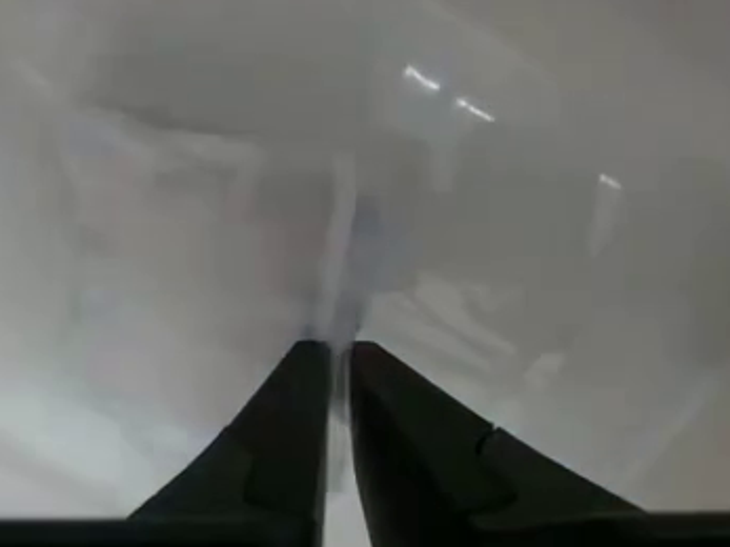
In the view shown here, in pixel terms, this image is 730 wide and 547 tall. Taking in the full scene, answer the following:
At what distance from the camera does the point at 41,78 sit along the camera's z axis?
11.2cm

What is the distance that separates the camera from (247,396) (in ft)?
0.45

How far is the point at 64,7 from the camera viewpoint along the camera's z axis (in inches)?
4.26

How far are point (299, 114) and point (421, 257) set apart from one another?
35 millimetres

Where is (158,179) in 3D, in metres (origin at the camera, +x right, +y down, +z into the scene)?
(-0.037, -0.017, 0.120)

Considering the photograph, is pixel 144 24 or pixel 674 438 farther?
pixel 674 438

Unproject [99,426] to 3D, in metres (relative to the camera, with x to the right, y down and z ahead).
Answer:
(-0.055, 0.032, 0.137)

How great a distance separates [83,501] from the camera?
0.14 meters

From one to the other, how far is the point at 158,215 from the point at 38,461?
0.06 metres

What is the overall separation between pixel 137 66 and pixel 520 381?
9.3 cm

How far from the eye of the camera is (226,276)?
12.8 cm

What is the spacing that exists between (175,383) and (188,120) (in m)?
0.05

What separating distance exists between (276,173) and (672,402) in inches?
3.47

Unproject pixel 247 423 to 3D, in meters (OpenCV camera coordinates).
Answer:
(-0.013, 0.017, 0.076)

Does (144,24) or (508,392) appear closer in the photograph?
(144,24)

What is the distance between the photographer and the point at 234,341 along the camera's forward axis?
133 millimetres

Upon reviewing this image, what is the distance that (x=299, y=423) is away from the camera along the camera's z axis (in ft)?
0.25

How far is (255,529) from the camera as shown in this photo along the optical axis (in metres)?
0.04

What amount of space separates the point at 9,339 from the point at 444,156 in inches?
3.59

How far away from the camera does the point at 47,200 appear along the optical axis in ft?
0.39
